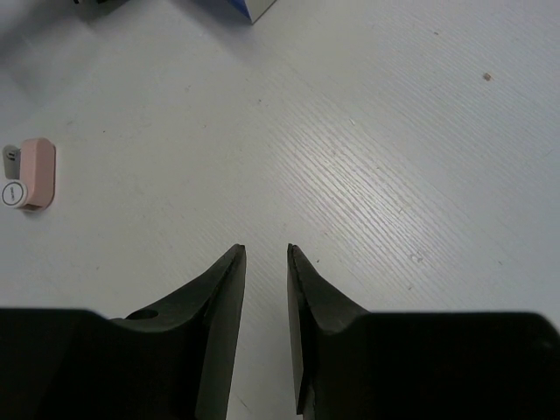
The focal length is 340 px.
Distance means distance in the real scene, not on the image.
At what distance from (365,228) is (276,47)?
7.06 inches

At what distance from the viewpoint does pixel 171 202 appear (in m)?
0.301

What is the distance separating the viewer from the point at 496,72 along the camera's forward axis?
273 millimetres

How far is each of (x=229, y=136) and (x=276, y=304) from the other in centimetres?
14.9

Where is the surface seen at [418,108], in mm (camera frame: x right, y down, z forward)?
(113, -87, 279)

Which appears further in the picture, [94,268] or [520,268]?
[94,268]

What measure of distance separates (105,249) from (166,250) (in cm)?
5.9

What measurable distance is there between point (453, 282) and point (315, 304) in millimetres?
213

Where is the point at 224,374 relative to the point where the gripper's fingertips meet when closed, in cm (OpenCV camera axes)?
(-1.1, 3.2, -4.6)

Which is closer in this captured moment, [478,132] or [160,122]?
[478,132]

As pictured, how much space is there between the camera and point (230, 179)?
296mm

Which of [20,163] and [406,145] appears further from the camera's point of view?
[20,163]

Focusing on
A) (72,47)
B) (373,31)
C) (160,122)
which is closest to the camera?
(373,31)

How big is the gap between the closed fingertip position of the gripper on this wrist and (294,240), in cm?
13.2

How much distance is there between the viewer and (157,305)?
0.275 ft

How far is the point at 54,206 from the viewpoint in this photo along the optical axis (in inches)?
12.60

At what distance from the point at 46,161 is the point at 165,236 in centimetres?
13.7

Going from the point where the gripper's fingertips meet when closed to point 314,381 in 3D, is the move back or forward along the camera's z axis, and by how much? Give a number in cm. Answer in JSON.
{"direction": "back", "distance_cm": 9.1}

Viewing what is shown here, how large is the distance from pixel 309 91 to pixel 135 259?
0.692 ft

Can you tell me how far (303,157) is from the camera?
288 mm

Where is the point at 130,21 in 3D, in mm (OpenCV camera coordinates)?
(-148, -191, 334)

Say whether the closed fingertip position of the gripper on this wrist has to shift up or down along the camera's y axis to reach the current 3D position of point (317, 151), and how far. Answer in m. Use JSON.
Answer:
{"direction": "up", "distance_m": 0.070}

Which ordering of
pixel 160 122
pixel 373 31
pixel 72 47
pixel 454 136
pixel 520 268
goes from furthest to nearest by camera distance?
pixel 72 47 → pixel 160 122 → pixel 373 31 → pixel 454 136 → pixel 520 268

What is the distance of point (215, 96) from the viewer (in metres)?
0.309

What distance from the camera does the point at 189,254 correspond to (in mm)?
292

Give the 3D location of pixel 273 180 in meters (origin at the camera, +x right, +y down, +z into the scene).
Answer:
(-0.006, -0.029, 0.290)

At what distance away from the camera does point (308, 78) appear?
0.297 metres
